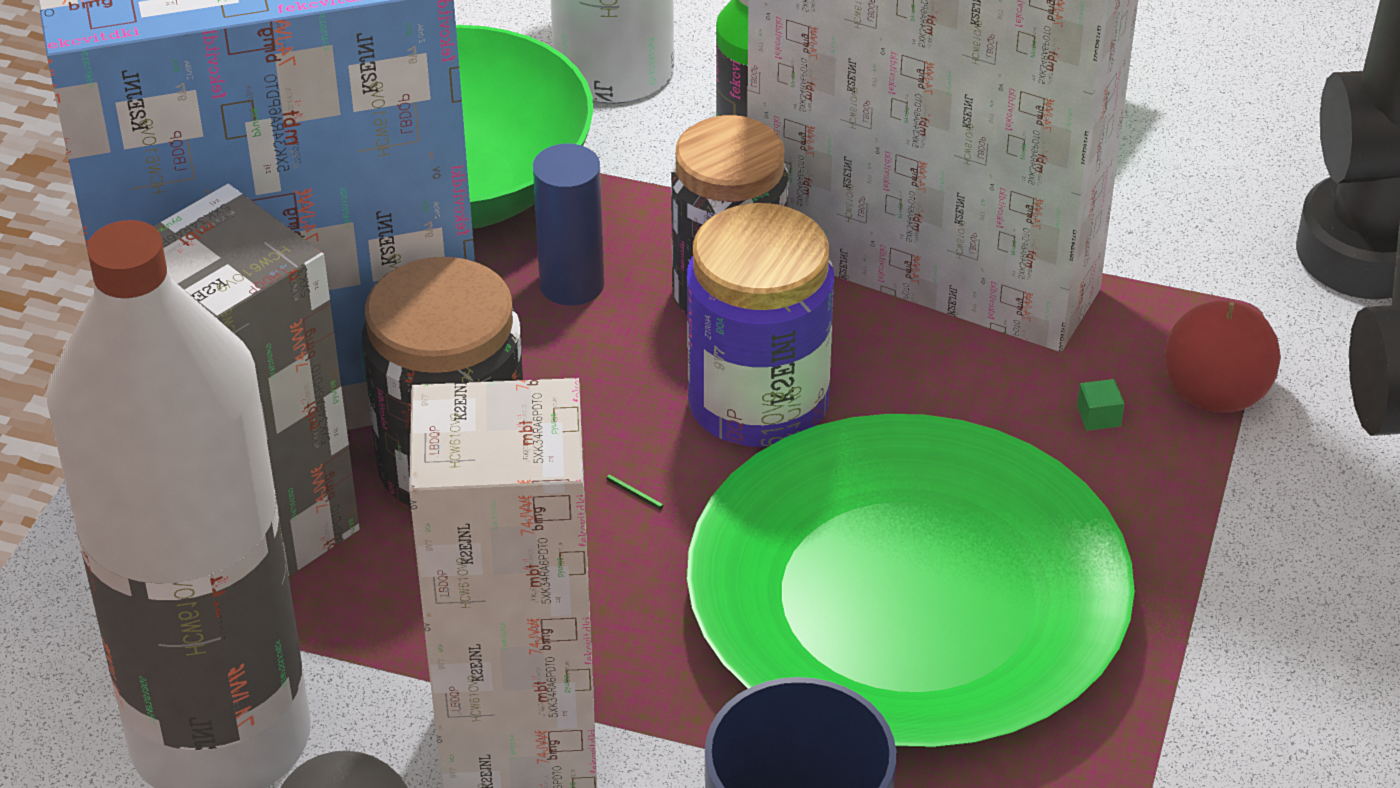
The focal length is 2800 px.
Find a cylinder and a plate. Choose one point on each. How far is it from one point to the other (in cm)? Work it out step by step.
Cylinder: at (569, 223), depth ~ 152.1 cm
Plate: at (914, 574), depth ~ 141.3 cm
Offset across the image ~ 25.7 cm
Depth offset = 152.1 - 141.3 = 10.8 cm
Straight-line distance = sqrt(offset across the image**2 + depth offset**2) = sqrt(25.7**2 + 10.8**2) = 27.9 cm
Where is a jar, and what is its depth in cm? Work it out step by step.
Position in the image: (759, 324)
Edges: (760, 203), (760, 446)
Span in pixels = 446 - 203 = 243 px
Physical span ~ 12.9 cm
Depth = focal length * physical span / span in pixels = 2800 * 12.9 / 243 = 148.6 cm
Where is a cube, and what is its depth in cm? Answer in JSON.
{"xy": [1100, 404], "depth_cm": 147.9}
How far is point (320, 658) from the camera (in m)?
1.380
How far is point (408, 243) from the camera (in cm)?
141.4
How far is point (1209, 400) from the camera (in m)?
1.475
